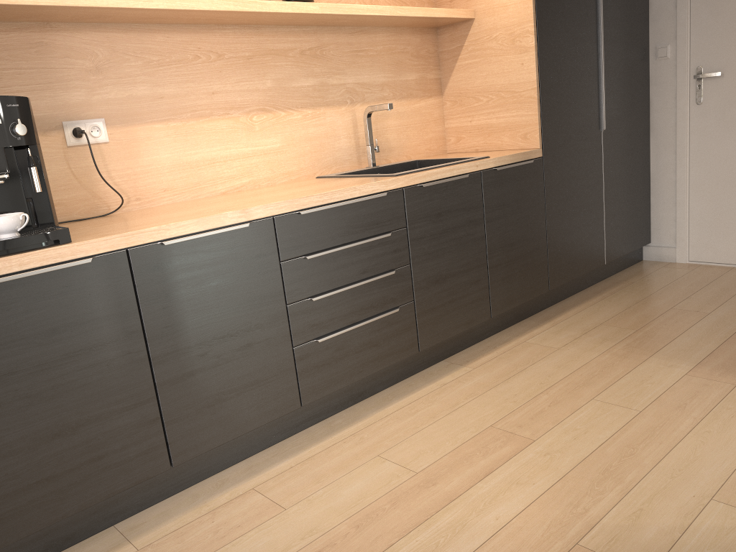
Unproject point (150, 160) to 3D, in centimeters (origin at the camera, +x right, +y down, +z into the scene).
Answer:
(-82, -44, 242)

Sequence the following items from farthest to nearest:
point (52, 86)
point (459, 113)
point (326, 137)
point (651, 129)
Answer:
point (651, 129) > point (459, 113) > point (326, 137) > point (52, 86)

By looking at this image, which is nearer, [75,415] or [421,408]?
[75,415]

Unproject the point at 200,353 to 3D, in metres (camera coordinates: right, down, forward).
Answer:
(-0.52, 0.24, 1.98)

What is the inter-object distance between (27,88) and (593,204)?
2780mm

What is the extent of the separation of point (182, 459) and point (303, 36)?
1.87 m

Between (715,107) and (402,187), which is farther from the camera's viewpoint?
(715,107)

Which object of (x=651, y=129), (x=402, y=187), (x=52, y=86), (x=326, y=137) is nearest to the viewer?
(x=52, y=86)

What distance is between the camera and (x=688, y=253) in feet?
12.9

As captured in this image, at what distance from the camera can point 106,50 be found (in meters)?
2.27

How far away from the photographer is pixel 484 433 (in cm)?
217

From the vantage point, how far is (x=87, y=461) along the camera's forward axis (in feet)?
5.81

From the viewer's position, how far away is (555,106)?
3181 mm

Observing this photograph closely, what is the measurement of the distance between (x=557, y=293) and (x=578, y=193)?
0.55 metres

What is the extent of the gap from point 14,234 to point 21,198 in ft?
0.41

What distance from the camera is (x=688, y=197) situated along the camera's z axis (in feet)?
12.6

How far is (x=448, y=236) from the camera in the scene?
8.95 feet

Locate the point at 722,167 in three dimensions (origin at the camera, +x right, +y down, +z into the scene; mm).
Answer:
(2046, -624, 3677)

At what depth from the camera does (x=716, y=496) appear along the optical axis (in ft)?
5.60

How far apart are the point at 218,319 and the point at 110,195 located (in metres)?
0.71

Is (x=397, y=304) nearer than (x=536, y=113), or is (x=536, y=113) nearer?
(x=397, y=304)

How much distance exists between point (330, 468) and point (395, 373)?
67 cm

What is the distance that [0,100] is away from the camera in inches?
64.6
